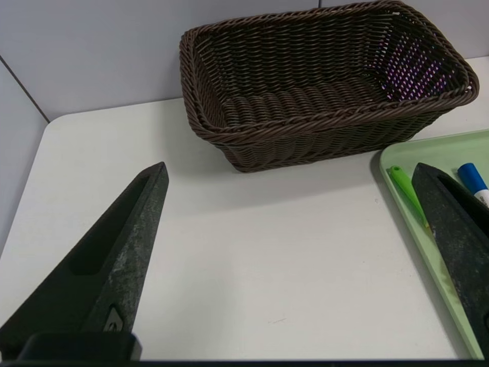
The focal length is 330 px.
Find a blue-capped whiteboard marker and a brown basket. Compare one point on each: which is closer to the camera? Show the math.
Blue-capped whiteboard marker: at (468, 174), depth ≈ 36.1 cm
Brown basket: at (317, 84), depth ≈ 47.8 cm
Depths: 36.1 < 47.8
Answer: blue-capped whiteboard marker
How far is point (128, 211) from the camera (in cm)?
9.1
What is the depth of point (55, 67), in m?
0.431
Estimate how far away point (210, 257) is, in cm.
33.7
